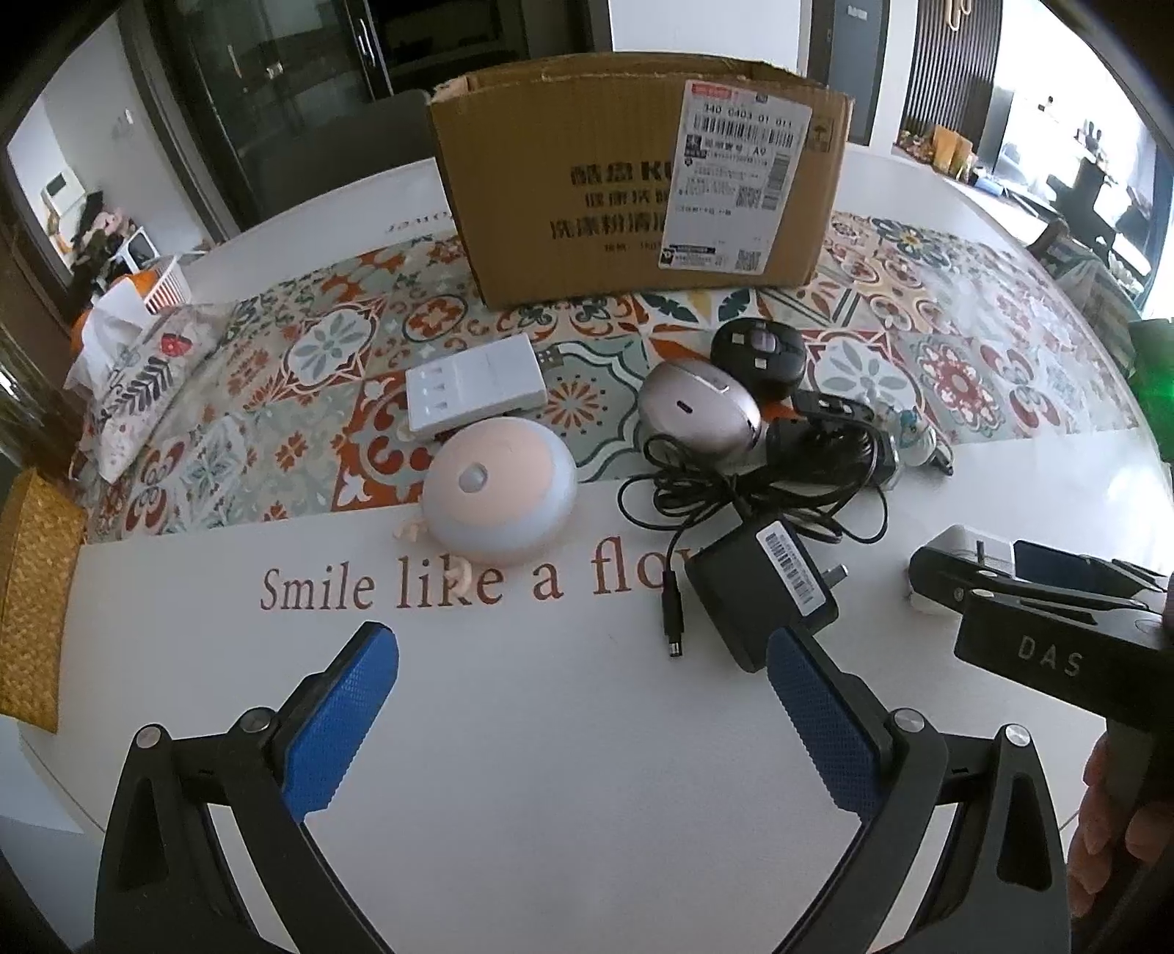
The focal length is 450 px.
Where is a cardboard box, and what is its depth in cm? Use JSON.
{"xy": [556, 153], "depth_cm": 18.4}
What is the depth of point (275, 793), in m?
0.048
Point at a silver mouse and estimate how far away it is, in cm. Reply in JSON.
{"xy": [690, 402], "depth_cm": 19.9}
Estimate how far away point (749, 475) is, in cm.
18.5
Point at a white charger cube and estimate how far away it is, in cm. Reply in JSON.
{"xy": [491, 379], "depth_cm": 23.3}
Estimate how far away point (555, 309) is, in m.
0.281
